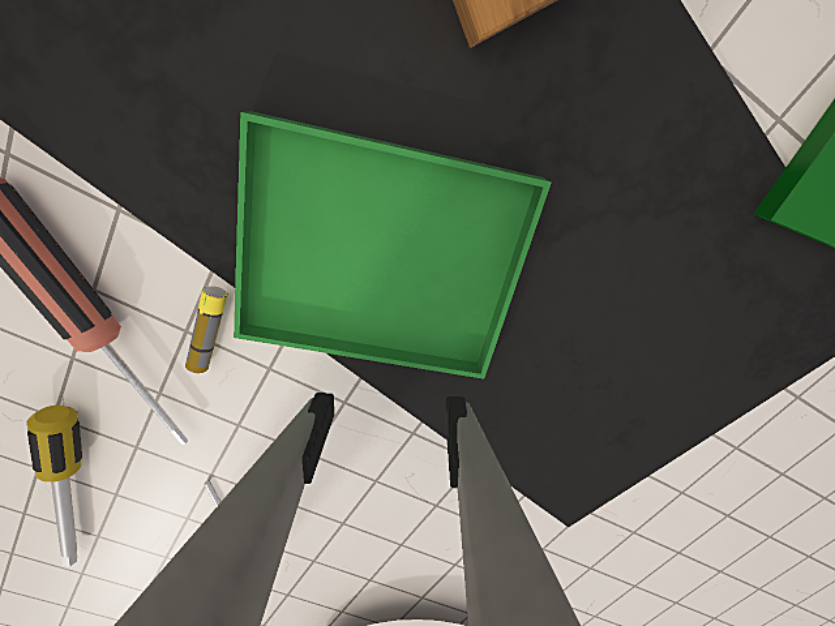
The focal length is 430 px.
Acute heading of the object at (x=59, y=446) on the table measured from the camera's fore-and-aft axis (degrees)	19
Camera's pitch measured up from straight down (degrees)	26
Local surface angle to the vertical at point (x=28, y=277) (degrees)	83
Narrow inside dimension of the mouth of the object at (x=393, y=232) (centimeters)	9.0
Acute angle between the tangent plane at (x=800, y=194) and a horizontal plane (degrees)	1
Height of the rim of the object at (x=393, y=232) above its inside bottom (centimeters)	1.0
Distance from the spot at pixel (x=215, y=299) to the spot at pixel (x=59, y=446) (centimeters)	11.8
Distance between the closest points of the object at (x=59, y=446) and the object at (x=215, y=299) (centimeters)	6.9
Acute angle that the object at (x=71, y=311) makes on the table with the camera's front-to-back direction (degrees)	17
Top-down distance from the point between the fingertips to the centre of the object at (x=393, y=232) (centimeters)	3.6
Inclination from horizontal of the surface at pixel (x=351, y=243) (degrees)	0
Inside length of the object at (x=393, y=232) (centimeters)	11.4
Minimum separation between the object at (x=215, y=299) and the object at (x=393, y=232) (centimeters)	0.6
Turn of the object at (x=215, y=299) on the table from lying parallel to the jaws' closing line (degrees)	68
